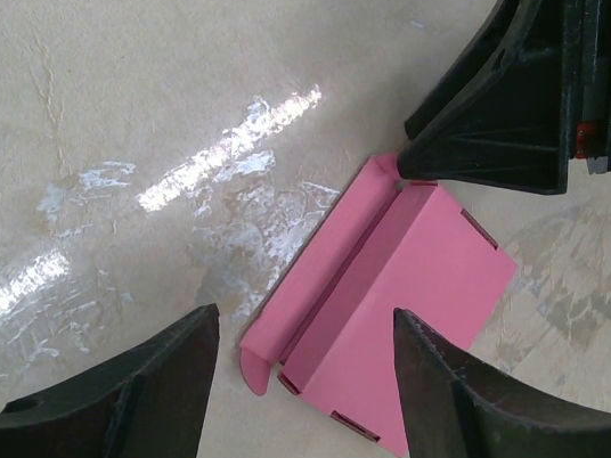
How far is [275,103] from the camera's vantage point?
238 mm

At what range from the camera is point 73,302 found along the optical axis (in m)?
0.211

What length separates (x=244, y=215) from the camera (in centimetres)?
23.3

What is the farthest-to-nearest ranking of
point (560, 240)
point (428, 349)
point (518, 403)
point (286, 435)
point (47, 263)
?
point (560, 240) > point (286, 435) > point (47, 263) > point (428, 349) > point (518, 403)

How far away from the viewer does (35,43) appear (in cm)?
20.7

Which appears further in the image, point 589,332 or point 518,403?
point 589,332

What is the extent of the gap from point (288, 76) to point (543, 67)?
12.6 centimetres

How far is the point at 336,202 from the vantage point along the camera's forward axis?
24.8 cm

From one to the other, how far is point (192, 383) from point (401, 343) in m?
0.059

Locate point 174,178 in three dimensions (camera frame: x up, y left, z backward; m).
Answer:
(0.025, 0.064, -0.224)

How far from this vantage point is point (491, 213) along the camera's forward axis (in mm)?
278

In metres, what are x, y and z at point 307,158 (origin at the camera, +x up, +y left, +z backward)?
(0.038, -0.001, -0.243)

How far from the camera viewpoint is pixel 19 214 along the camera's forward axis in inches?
8.06

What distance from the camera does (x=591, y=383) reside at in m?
0.303

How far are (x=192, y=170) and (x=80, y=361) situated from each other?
105 millimetres

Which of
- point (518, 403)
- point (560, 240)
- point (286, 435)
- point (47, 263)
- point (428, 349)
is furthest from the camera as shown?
point (560, 240)

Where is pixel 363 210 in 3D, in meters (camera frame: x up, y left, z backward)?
(0.010, -0.033, -0.250)

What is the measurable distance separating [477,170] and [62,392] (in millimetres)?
192

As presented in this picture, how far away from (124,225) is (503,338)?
23.6 centimetres

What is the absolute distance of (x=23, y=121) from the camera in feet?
0.674

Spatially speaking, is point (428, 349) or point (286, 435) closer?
point (428, 349)

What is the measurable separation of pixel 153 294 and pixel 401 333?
0.139 m

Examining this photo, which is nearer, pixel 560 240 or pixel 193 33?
pixel 193 33
